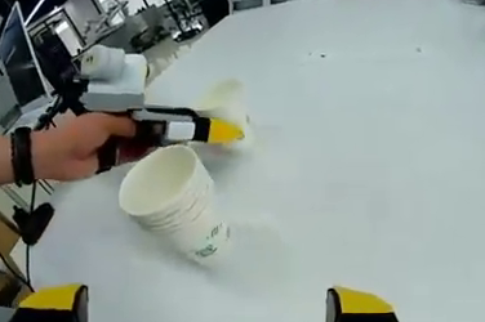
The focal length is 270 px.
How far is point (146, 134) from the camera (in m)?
0.30
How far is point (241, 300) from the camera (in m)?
0.22
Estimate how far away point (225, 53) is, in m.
0.71
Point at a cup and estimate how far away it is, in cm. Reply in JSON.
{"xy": [168, 202], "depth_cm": 19.3}
